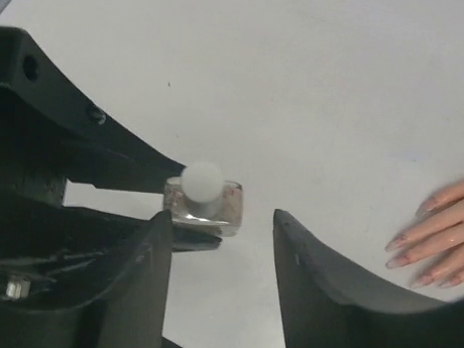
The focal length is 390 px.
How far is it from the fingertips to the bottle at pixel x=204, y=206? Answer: ~10 mm.
